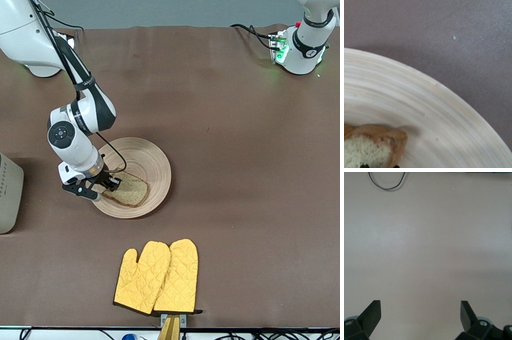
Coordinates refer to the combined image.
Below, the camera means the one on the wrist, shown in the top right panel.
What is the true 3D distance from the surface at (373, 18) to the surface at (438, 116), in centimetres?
around 9.3 centimetres
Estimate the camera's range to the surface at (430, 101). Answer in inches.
around 5.5 inches
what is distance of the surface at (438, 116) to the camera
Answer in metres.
around 0.143 metres
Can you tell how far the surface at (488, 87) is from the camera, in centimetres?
around 17.4 centimetres
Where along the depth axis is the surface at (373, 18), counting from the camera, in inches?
around 6.9 inches
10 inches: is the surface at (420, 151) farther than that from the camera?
no
